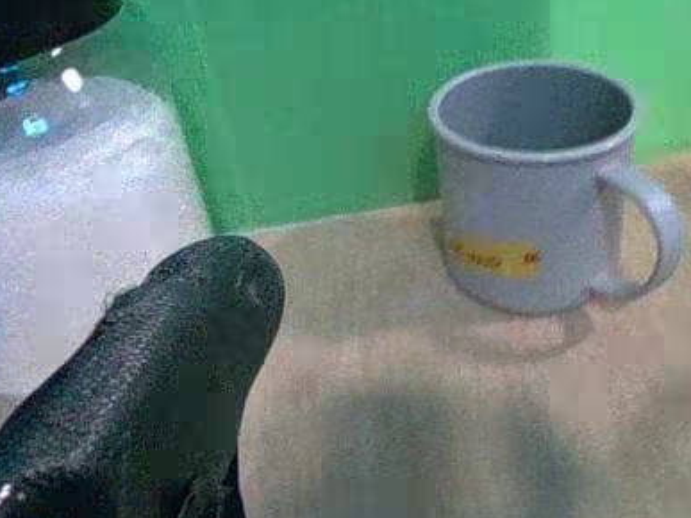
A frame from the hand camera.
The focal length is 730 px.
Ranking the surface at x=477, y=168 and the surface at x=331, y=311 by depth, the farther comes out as the surface at x=331, y=311.
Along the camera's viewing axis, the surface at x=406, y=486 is 24.7 cm out.
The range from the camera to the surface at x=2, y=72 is 22.4 cm.
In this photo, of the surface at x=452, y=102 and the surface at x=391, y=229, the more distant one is the surface at x=391, y=229.
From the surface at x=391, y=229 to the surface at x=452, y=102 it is 8.0 cm.
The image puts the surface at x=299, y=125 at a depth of 34.3 cm.
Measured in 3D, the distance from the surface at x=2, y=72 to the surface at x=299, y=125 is 14.3 cm.
